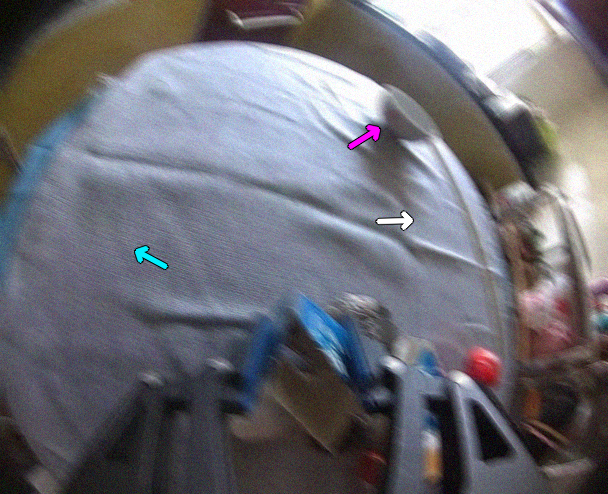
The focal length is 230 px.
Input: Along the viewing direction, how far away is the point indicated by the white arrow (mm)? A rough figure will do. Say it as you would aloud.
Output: Two hundred seventy millimetres
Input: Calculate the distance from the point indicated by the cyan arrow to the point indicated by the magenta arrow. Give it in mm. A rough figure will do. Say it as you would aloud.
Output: Three hundred fifty-five millimetres
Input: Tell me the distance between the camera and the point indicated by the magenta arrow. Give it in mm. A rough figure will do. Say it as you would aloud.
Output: Three hundred thirteen millimetres
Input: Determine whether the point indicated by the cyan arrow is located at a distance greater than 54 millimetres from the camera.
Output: Yes
